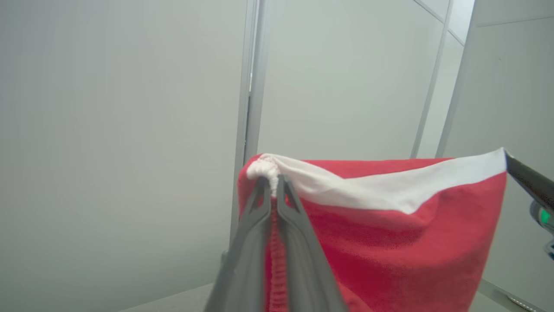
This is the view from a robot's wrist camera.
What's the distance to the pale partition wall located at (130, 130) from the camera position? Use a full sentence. From where the picture was taken, the pale partition wall located at (130, 130) is about 0.479 m away.
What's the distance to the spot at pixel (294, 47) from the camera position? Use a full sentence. From where the picture was taken, the spot at pixel (294, 47) is about 0.655 m away.
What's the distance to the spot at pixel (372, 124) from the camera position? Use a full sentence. From where the picture was taken, the spot at pixel (372, 124) is about 0.968 m away.
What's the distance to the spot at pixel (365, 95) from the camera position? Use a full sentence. From where the picture was taken, the spot at pixel (365, 95) is about 0.892 m away.
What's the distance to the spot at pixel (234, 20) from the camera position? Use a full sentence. From where the picture was taken, the spot at pixel (234, 20) is about 0.539 m away.
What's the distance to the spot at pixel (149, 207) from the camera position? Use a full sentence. From where the picture was taken, the spot at pixel (149, 207) is about 0.542 m away.
